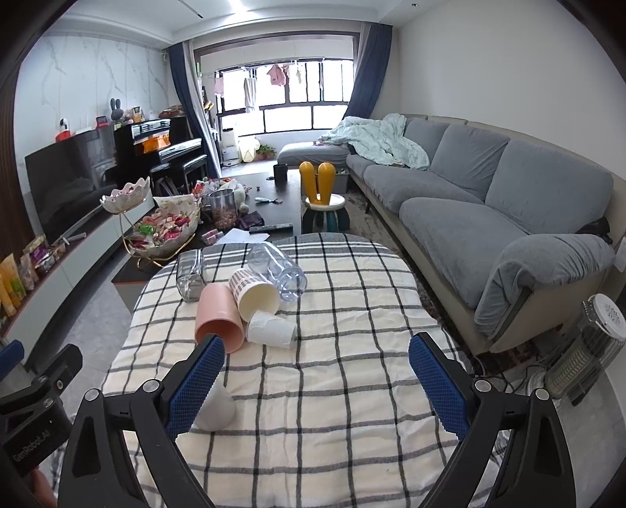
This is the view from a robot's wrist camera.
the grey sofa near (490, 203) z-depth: 1.087 metres
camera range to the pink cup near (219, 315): 0.299 metres
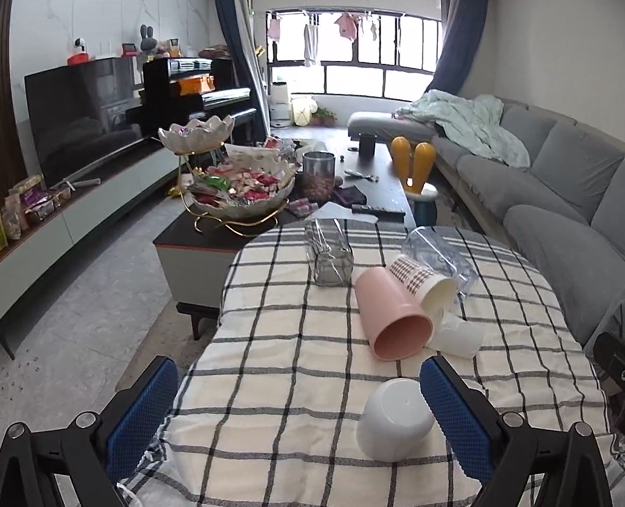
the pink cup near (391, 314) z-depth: 0.290 metres
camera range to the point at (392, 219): 0.795 metres
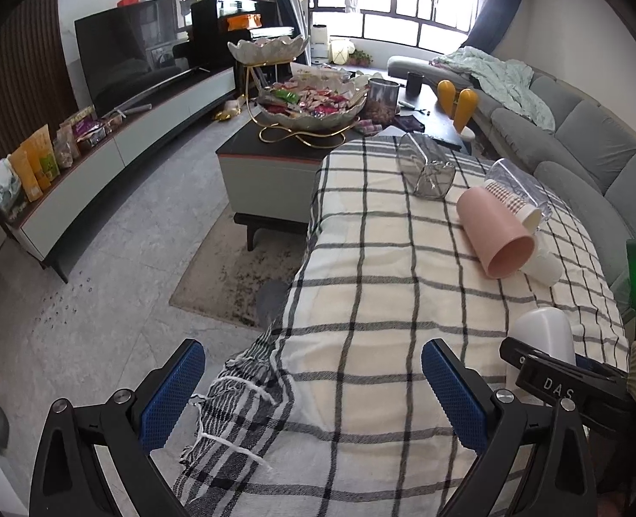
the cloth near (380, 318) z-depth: 0.233 metres
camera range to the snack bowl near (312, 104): 0.576 metres
